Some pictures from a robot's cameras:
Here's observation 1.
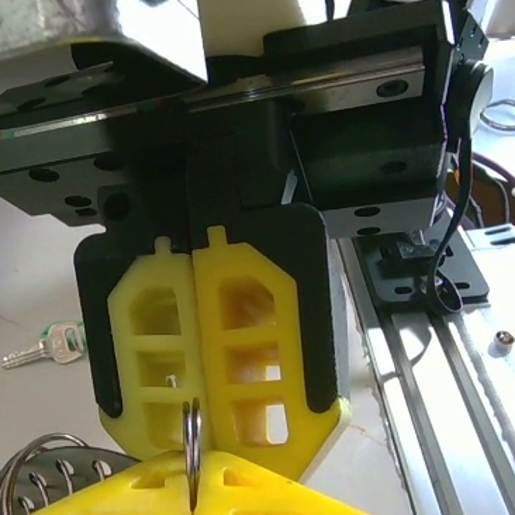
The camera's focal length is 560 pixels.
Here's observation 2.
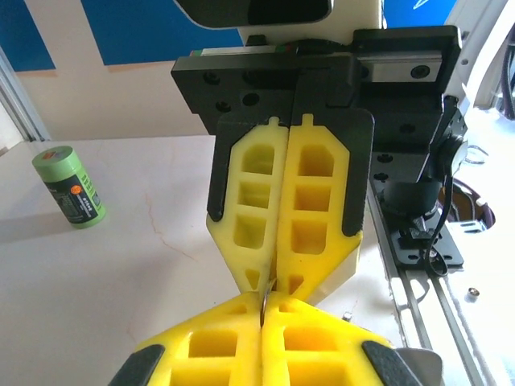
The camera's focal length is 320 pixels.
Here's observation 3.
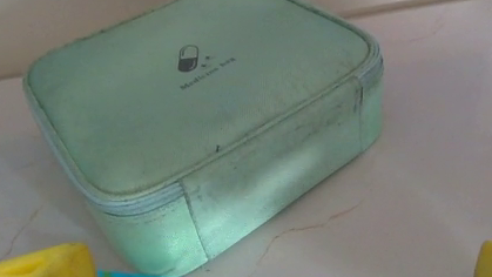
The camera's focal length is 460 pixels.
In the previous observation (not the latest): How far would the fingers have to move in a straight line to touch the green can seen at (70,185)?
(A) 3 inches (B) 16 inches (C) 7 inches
B
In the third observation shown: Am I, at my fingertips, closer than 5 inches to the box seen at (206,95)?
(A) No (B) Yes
A
